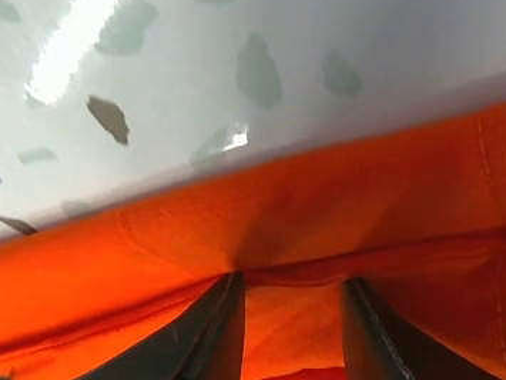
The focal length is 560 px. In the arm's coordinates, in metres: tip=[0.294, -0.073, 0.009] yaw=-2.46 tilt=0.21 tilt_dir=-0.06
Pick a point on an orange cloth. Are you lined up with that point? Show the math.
Orange cloth: pixel (473, 219)
Going straight down, the gripper lands at: (291, 285)
Gap right in the picture ≈ 0.042 m
Gap up in the picture ≈ 0.029 m
Picture right, in the arm's axes = (cos(yaw), sin(yaw)) = (cos(-2.46), sin(-2.46)) = (-0.777, -0.630)
Picture up, in the arm's axes = (-sin(yaw), cos(yaw)) = (0.630, -0.777)
Move = gap right × picture right + gap up × picture up = 0.042 × (-0.777, -0.630) + 0.029 × (0.630, -0.777) = (-0.014, -0.049) m
Goal = tip + move = (0.294, -0.073) + (-0.014, -0.049) = (0.280, -0.122) m
Distance to move = √((-0.014)² + (-0.049)²) = 0.051 m
Lined up (within 0.02 m)? 0.051 ≥ 0.02, so no
